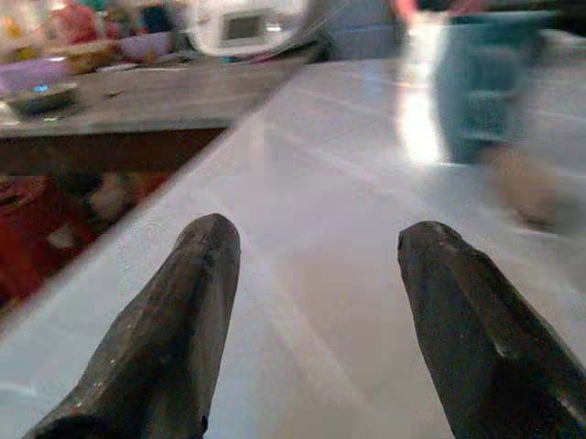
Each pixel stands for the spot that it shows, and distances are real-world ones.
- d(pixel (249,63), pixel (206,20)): 157 millimetres.
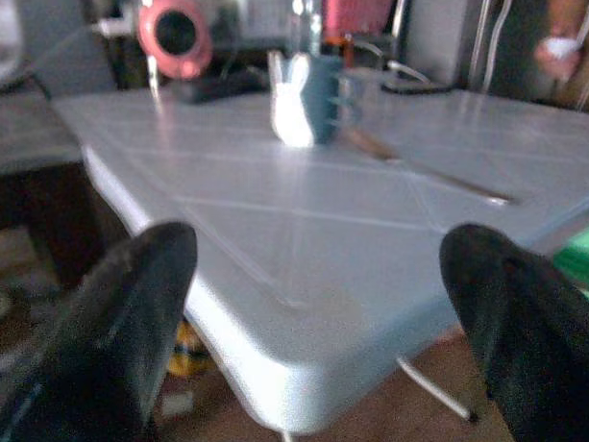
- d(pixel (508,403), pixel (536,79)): 932 millimetres.
